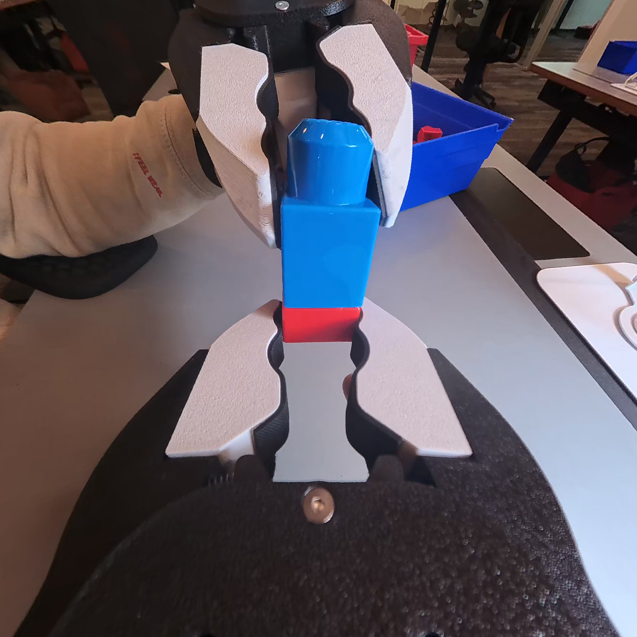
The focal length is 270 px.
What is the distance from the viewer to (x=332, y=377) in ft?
0.811

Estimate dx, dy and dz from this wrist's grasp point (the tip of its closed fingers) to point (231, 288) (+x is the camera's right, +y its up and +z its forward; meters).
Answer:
(-0.100, 0.026, 0.163)

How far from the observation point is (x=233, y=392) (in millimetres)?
77

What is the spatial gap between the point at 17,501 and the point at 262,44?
1.029 ft

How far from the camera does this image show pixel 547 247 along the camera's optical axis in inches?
14.65

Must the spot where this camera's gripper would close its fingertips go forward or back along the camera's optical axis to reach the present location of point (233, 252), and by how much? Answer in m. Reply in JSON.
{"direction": "forward", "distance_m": 0.200}

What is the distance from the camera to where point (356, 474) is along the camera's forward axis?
7.92 inches

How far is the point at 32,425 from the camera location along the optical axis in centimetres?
21.3

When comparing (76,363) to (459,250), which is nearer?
(76,363)

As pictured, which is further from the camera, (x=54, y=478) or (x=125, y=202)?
(x=125, y=202)

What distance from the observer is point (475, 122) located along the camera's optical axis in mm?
410

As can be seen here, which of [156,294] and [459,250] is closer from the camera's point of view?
[156,294]

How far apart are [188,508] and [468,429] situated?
0.065 m

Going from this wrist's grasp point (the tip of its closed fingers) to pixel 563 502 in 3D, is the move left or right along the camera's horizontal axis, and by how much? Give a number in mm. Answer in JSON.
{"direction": "right", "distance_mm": 179}

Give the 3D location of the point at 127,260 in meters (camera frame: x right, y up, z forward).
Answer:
(-0.220, 0.066, 0.307)

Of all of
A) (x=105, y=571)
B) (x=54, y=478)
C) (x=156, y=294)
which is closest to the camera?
(x=105, y=571)

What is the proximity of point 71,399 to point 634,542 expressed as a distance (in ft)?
1.429

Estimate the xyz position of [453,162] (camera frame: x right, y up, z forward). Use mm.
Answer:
(190, 219, 375)

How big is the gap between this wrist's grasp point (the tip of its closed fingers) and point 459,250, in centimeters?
30.1

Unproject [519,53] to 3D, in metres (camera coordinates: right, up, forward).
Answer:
(1.851, 2.437, 2.458)

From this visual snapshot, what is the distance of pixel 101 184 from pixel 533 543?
13.68 inches

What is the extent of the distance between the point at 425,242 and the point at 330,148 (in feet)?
1.097

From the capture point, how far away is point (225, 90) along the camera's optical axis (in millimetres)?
100

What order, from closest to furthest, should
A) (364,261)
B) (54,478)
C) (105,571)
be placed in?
1. (105,571)
2. (364,261)
3. (54,478)

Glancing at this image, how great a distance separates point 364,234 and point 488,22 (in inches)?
143.56

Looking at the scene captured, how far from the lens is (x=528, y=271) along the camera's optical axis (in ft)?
1.117

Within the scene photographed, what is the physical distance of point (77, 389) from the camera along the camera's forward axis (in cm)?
23.2
